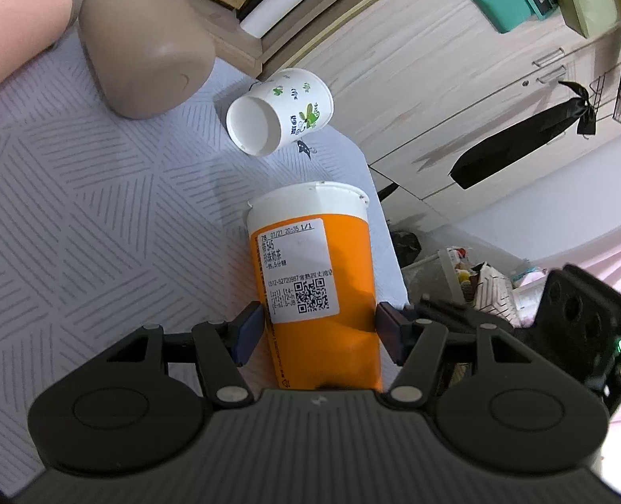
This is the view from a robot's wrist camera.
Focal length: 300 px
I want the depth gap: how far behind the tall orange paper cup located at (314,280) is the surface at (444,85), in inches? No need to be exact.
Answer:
15 inches
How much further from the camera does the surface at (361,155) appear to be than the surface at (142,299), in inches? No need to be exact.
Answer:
11 inches
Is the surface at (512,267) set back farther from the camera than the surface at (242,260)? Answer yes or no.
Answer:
yes
